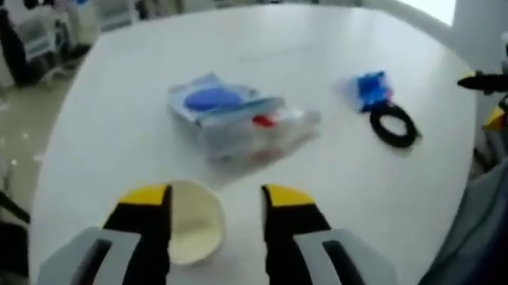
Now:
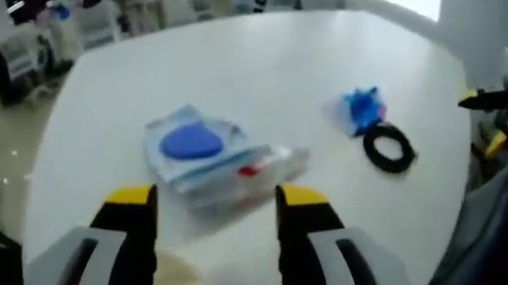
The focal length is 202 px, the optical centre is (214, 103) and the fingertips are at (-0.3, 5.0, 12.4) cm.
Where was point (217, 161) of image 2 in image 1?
[239, 104]
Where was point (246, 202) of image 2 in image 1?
[261, 155]
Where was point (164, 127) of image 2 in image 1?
[187, 90]
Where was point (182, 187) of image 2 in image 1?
[204, 128]
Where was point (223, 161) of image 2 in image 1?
[244, 105]
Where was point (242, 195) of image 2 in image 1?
[257, 148]
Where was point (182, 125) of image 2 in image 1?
[204, 88]
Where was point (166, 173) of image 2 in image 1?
[190, 118]
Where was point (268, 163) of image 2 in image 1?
[283, 119]
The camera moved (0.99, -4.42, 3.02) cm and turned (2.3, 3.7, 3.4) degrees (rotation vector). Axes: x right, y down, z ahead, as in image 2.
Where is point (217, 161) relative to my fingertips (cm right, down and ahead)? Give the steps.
Match in image 1: (239, 104)
Lens distortion: small
Corrected for the turn = (239, 104) rotated by (-2.3, -3.7, -3.4) degrees = (226, 111)
Disparity in y = 111 - 161 = -50 px
Pixels from centre = 111 - 103 = 8 px
Depth = (focal length * move down - pixels from centre * move ahead) / disparity = (202 * (-4.42) - 8 * 3.02) / (-50) = (-892.84 - 24.16) / (-50) = -917 / (-50) = 18.3 cm
Right of the camera = (x - centre x) * depth / focal length = (217 - 214) * 18.3 / 202 = 0.3 cm
Down from the camera = (y - centre y) * depth / focal length = (161 - 103) * 18.3 / 202 = 5.3 cm
From the fingertips = (right, down, depth) - fingertips = (0.3, 5.3, 18.3) - (-0.3, 5.0, 12.4) = (0.6, 0.3, 5.9) cm
Would the fingertips close on that exact spot? no
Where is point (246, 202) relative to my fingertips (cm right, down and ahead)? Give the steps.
Match in image 1: (261, 155)
Lens distortion: too large to triangulate
Depth by eye: about 22.8 cm
Right of the camera: about 4.0 cm
Down from the camera: about 12.3 cm
From the fingertips = (right, down, depth) - fingertips = (4.0, 12.3, 22.8) - (-0.3, 5.0, 12.4) = (4.3, 7.3, 10.4) cm
Would the fingertips close on that exact spot? no
